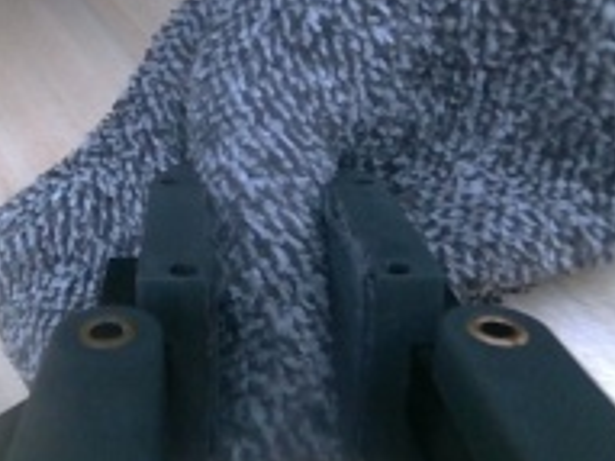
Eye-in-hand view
Is it more than 22 centimetres from the camera to the grey knitted sock at (516, 37)? Return JSON.
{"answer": false}
how far away is the surface at (175, 456) from the camera in this shot
Answer in cm. Round it. Return JSON.
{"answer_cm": 8}
What's the camera depth reading for the surface at (111, 372), in cm? Round it. Return JSON.
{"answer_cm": 6}
Distance of the surface at (387, 130) relative to the grey knitted sock at (516, 37), in cm? Round it. Return JSON.
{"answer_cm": 2}
Quick one: depth of the surface at (307, 114), in cm? Round it. Return JSON.
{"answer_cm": 9}
how much deeper in the frame is the surface at (387, 130) than the surface at (362, 301)
Answer in cm. Round it. Return JSON.
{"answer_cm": 2}
Any idea how far the surface at (175, 456) is from the surface at (500, 320), in cm? Round it. Return JSON.
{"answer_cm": 4}
distance from camera to the surface at (301, 256), in cm? Round it. Return JSON.
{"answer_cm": 9}
